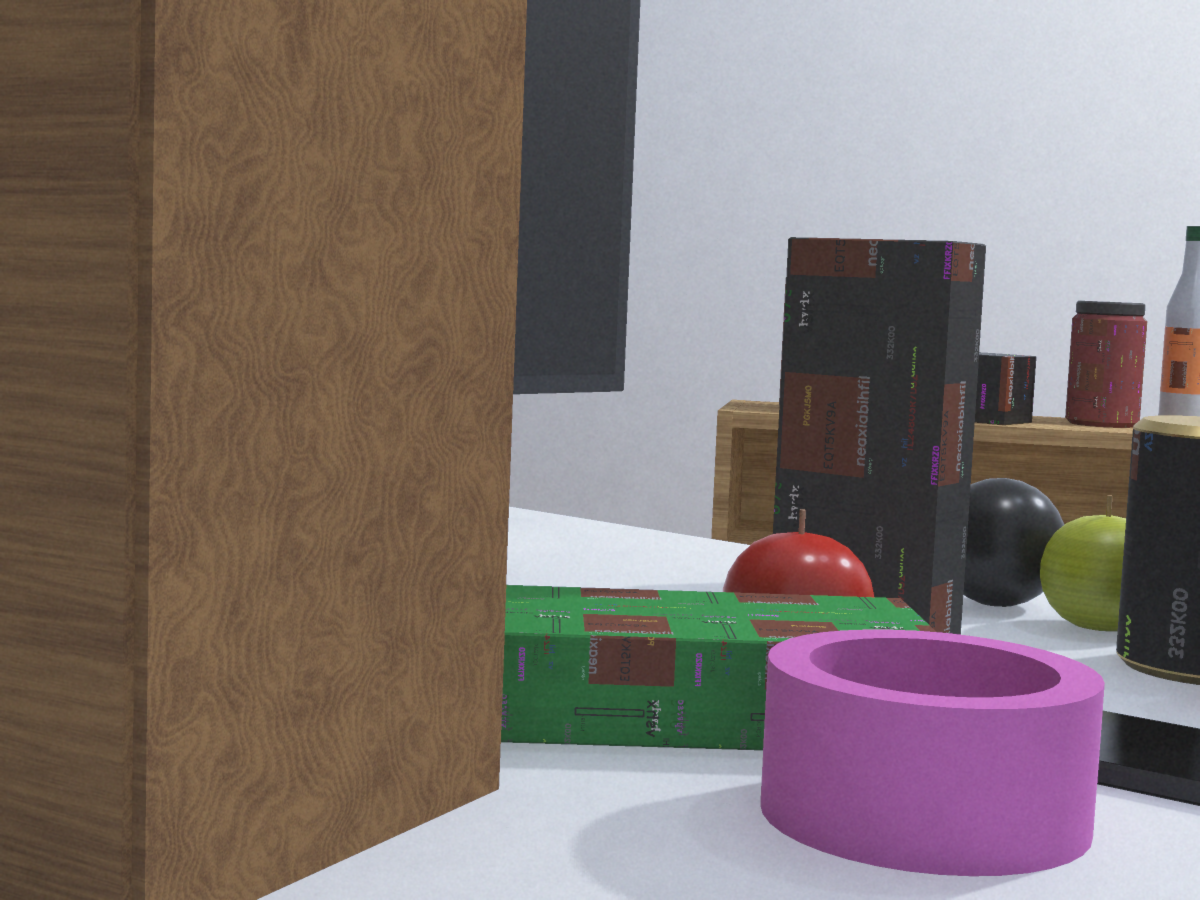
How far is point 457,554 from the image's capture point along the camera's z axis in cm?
48.9

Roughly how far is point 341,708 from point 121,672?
7.9cm

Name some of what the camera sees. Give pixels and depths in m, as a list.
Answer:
- box (883, 409): 0.742 m

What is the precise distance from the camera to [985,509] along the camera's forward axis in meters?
0.830

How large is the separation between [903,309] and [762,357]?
8.232 ft

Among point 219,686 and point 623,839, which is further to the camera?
point 623,839

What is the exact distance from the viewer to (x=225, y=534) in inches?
15.78

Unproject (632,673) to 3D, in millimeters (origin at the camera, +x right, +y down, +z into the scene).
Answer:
(11, 78, 571)

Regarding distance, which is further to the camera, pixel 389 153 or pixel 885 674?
pixel 885 674

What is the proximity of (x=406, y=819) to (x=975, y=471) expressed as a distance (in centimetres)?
161.0

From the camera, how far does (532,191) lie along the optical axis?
986 mm

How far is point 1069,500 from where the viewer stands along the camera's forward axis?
1987mm

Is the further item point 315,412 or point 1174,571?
point 1174,571

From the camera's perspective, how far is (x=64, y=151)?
1.241ft

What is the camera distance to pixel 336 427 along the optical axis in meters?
0.434

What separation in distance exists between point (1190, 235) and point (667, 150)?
148.9 cm

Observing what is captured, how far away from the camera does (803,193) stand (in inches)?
125.51

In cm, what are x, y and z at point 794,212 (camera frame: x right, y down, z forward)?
(37.8, -46.1, 319.4)
